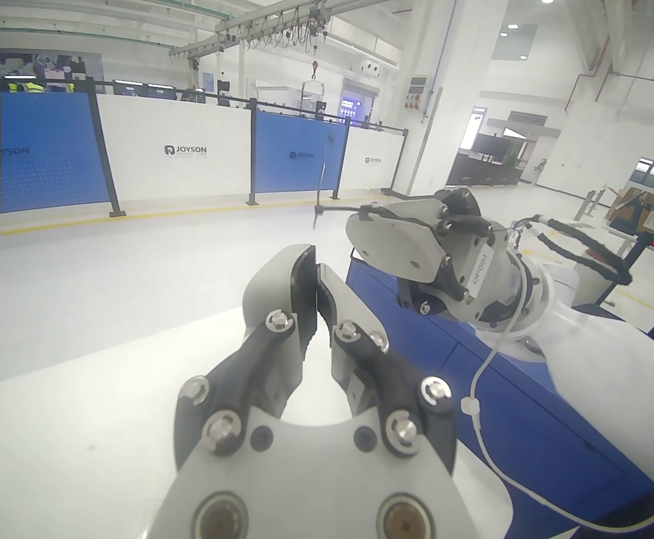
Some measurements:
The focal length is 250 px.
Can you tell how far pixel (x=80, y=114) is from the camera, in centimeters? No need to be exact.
185 centimeters

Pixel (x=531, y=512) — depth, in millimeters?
332 millimeters

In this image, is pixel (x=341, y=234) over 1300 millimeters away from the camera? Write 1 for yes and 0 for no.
1

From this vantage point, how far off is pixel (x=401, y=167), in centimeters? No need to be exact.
428 centimeters

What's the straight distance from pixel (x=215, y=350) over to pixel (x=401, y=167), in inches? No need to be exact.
181 inches

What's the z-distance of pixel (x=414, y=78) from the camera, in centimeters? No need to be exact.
364 centimeters

